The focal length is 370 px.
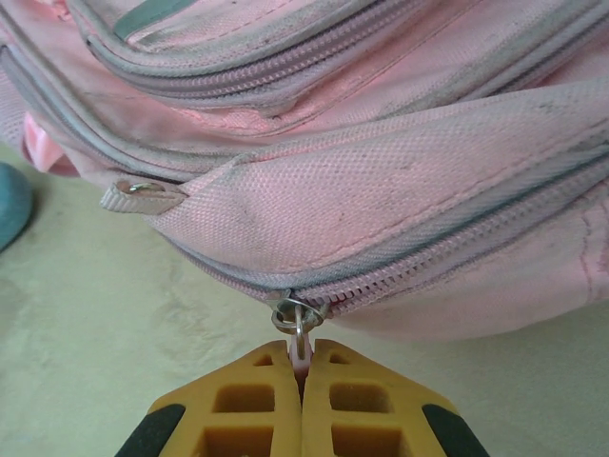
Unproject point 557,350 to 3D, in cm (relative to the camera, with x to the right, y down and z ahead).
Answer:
(9.5, 4.7, 13.9)

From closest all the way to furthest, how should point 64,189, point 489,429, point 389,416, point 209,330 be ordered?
point 389,416
point 489,429
point 209,330
point 64,189

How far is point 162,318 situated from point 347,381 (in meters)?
0.17

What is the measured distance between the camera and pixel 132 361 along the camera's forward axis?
20.5 centimetres

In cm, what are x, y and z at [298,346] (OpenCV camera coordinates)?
(-0.2, 2.7, 8.6)

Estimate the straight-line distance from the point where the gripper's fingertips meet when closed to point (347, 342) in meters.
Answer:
0.08

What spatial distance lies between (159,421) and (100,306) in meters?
0.20

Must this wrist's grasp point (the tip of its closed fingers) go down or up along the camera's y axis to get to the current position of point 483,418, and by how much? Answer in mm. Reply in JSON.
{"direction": "down", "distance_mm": 37}

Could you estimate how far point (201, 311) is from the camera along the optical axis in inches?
7.92

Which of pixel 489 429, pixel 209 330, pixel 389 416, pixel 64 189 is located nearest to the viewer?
pixel 389 416

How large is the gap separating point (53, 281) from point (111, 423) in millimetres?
112

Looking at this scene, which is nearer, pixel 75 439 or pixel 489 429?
pixel 489 429

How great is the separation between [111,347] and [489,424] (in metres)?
0.20

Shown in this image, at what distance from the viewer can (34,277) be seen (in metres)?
0.26

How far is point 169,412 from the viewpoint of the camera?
6.1 cm

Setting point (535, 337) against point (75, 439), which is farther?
point (75, 439)

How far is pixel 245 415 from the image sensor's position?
0.06m

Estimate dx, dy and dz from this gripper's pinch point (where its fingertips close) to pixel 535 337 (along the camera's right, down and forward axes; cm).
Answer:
(8.8, 0.7, 4.9)

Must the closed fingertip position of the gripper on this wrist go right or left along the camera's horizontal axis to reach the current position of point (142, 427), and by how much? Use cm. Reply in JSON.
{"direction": "left", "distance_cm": 2.7}

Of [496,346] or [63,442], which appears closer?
[496,346]

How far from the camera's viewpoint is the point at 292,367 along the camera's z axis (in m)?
0.08

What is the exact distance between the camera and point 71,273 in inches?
9.75

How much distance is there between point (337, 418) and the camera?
0.06m

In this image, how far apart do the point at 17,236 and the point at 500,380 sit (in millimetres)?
334

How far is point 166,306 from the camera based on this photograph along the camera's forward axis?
0.21 m

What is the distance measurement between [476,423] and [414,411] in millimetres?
102

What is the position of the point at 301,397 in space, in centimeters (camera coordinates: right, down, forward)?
(-0.1, 3.1, 6.7)
